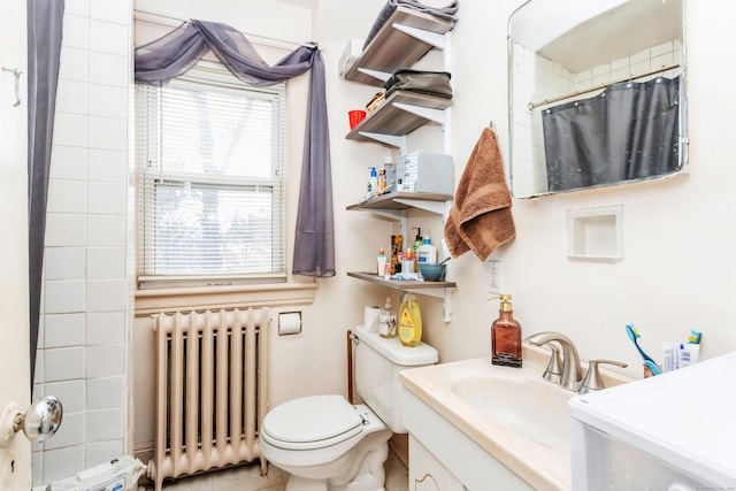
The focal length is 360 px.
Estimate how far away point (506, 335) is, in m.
1.15
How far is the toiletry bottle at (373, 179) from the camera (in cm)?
176.0
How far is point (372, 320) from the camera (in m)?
1.83
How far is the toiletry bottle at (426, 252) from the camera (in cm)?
158.2
